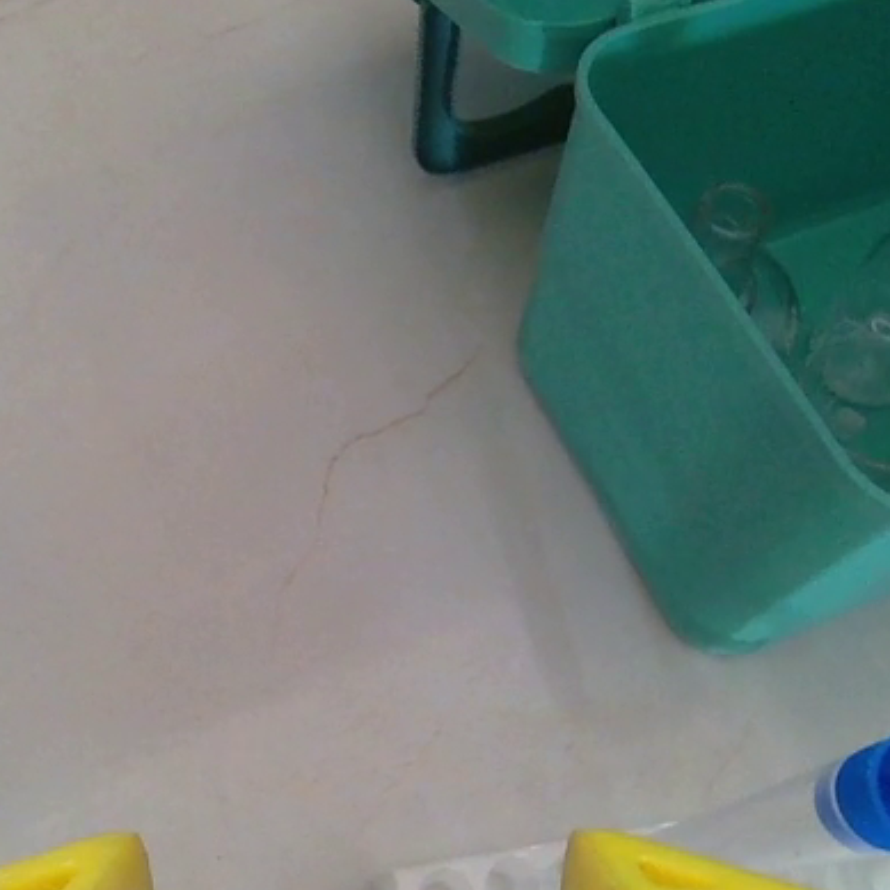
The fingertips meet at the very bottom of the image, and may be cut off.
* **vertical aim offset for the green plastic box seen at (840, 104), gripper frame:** Up by 7.5 centimetres
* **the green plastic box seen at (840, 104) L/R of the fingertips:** Right
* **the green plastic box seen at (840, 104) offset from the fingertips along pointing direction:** 27.0 centimetres
